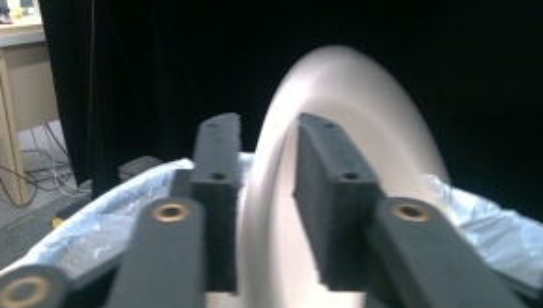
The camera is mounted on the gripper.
**What's the camera depth reading for the surface at (44, 25)?**
Approximately 1.20 m.

**How far does the camera sit from the surface at (76, 134)?**
Its depth is about 1.45 m.

**Depth of the surface at (213, 109) from the viewer?**
It's 1.42 m away.

**Could you estimate how far the surface at (504, 14) is from the camera?**
Approximately 0.90 m.

**Can you tell how far the surface at (109, 134) is from the camera?**
1.48 m from the camera.

